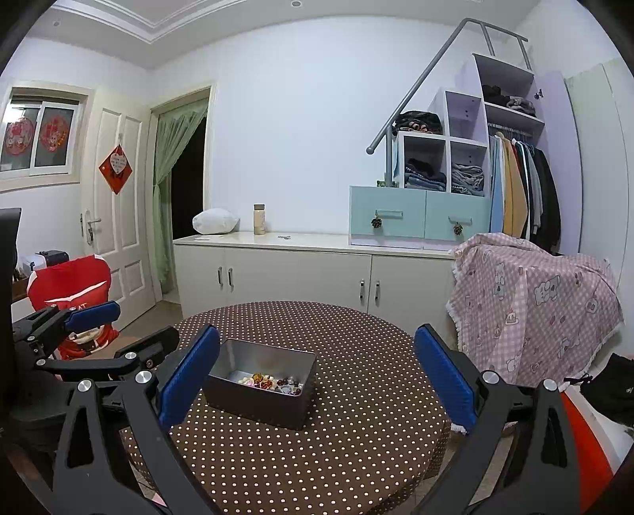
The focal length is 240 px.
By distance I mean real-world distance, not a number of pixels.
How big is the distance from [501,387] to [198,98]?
8.067 ft

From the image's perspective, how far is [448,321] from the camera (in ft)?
3.459

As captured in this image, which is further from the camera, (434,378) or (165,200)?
(165,200)

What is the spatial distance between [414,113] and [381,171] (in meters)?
0.448

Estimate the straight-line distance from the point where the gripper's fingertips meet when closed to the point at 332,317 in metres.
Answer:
0.455

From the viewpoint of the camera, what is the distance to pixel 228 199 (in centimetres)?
166.3

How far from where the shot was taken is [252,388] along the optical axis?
0.798 ft

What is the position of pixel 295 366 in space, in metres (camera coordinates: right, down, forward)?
(-0.030, 0.157, 0.331)

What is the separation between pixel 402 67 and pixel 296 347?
68.85 inches

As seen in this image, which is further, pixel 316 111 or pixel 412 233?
pixel 316 111

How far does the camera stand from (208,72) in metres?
1.480

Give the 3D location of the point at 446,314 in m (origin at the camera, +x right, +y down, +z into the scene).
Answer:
(0.633, 0.272, 1.049)

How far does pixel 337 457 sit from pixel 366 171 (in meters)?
1.458

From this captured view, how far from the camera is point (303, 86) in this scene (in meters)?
1.374

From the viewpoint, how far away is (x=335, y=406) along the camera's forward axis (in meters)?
0.294

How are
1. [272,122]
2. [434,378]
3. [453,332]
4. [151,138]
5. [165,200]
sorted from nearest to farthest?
[434,378] → [453,332] → [272,122] → [151,138] → [165,200]

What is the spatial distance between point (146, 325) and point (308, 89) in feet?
7.271

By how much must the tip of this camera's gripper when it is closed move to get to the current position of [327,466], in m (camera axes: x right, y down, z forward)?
(0.012, 0.191, 0.068)

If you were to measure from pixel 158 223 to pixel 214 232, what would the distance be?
107.8 centimetres

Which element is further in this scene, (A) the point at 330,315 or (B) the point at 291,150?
(B) the point at 291,150

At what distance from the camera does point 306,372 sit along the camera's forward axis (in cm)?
32.9

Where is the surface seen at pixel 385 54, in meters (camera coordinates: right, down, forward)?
(0.474, -1.400, 1.195)

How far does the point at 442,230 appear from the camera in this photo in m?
1.070

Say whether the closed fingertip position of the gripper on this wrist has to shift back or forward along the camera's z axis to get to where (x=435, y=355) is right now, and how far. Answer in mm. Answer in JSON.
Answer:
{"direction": "back", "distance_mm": 38}

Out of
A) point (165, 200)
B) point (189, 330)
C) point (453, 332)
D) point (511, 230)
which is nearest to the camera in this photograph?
point (189, 330)

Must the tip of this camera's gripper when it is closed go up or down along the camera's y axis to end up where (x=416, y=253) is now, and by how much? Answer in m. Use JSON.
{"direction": "up", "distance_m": 0.059}

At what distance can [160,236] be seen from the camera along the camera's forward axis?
210.6cm
